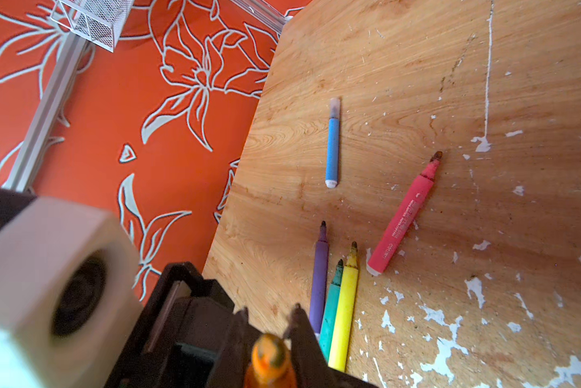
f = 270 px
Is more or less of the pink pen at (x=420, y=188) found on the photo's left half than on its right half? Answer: less
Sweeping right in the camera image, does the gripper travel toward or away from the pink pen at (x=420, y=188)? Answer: toward
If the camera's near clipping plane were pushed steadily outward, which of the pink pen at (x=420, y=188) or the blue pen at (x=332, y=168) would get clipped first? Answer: the pink pen
